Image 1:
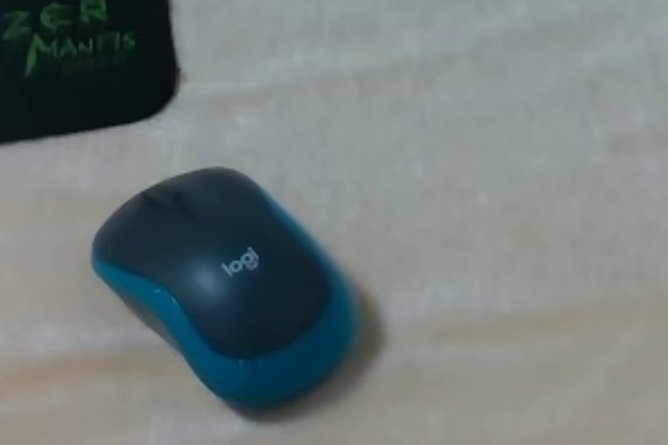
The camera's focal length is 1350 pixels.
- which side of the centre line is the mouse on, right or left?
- Left.
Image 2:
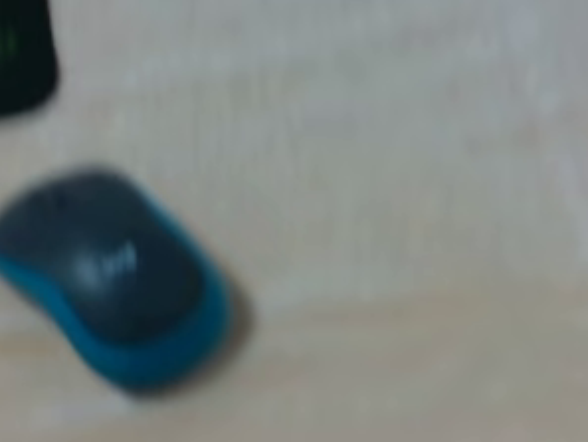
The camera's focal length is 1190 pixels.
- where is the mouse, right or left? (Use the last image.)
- Left.
